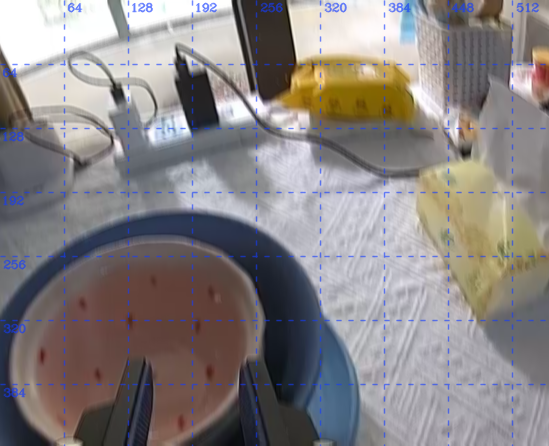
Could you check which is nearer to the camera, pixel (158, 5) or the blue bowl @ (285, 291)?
the blue bowl @ (285, 291)
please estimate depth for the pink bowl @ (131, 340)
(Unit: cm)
approximately 23 cm
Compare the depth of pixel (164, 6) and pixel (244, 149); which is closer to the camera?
pixel (244, 149)
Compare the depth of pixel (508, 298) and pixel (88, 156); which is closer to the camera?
pixel (508, 298)
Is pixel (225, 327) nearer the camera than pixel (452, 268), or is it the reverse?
pixel (225, 327)
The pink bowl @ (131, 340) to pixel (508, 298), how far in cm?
approximately 24 cm
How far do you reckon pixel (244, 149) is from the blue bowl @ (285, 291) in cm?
approximately 31 cm
